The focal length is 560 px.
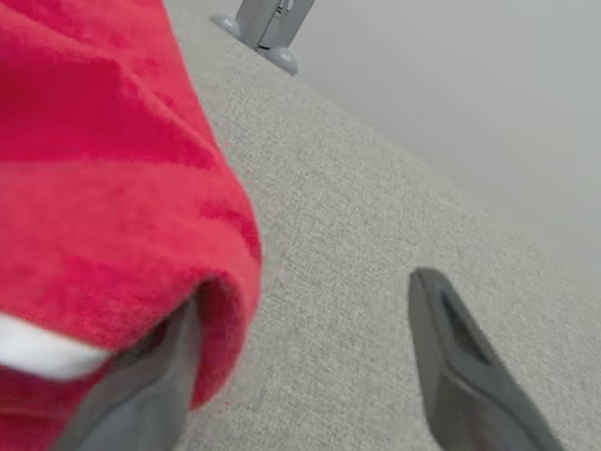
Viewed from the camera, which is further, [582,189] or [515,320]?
[582,189]

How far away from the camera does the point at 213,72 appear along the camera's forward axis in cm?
29.2

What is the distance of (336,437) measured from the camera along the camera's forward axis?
0.582ft

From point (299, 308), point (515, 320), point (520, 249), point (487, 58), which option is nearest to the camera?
point (299, 308)

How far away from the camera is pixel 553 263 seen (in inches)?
13.77

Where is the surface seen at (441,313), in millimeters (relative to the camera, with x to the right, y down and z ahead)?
(23, 15, 93)

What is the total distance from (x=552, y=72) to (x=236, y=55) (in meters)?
0.39

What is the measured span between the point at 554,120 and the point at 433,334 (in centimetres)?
58.3

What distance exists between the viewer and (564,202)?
0.65m

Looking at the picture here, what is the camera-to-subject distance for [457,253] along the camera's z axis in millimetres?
293

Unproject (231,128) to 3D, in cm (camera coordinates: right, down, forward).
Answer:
(-3.3, -4.5, 26.2)

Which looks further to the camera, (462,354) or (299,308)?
(299,308)

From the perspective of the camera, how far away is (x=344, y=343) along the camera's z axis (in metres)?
0.20

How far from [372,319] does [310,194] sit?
6.7 centimetres

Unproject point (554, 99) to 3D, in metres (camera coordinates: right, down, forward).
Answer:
(0.264, -0.131, 0.589)

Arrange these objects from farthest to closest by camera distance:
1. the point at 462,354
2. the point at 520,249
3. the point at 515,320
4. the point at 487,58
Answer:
the point at 487,58, the point at 520,249, the point at 515,320, the point at 462,354

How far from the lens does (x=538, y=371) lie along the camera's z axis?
0.26 meters

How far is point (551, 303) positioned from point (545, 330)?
0.03 metres

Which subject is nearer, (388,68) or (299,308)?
(299,308)

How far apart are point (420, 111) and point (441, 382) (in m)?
0.59

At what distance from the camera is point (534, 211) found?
0.67 metres

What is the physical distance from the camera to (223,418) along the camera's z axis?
0.531 feet

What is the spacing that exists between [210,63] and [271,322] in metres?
0.16
